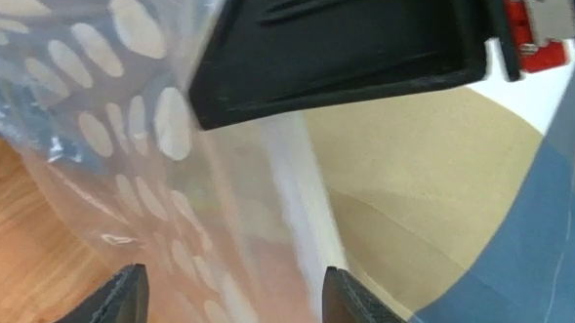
(1) Compared with the spot at pixel (460, 110), is the spot at pixel (284, 222) farther from the camera? Format: JSON
Solution: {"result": false}
(2) The spot at pixel (244, 38) and the spot at pixel (402, 265): which is further from the camera? Format: JSON
Solution: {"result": "spot at pixel (402, 265)"}
(3) As seen in the photo, which lies farther from the camera: the spot at pixel (529, 222) or the spot at pixel (135, 298)? Format: JSON
Solution: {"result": "spot at pixel (529, 222)"}
(4) So how far away from us is the spot at pixel (390, 221) in this picture in mm? Format: JSON
Solution: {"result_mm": 354}
